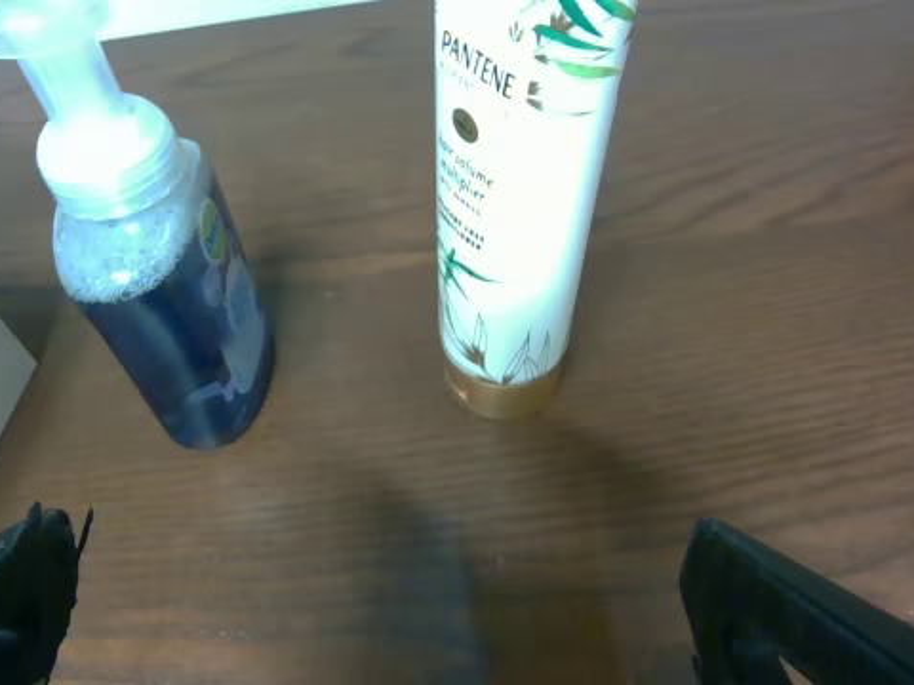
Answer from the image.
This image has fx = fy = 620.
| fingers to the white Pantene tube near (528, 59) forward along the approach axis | 81 millimeters |
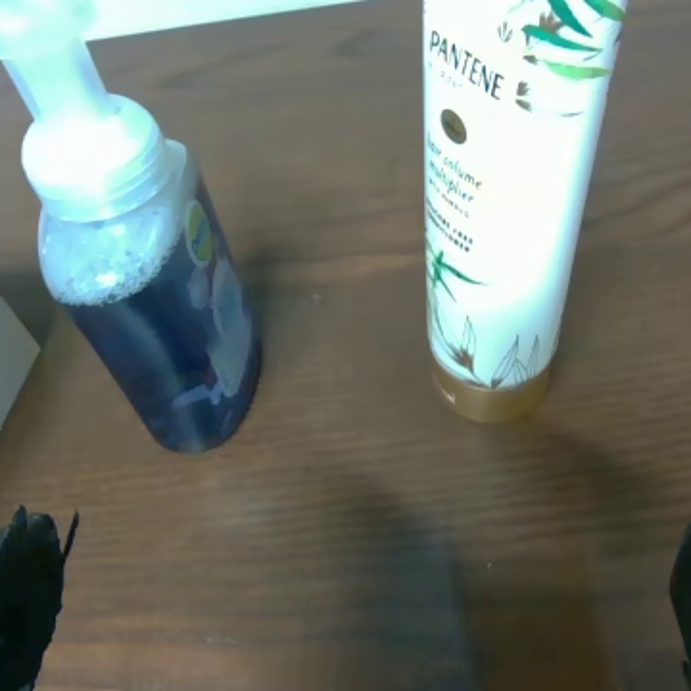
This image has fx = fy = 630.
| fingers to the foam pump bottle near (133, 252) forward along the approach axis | 111 millimeters |
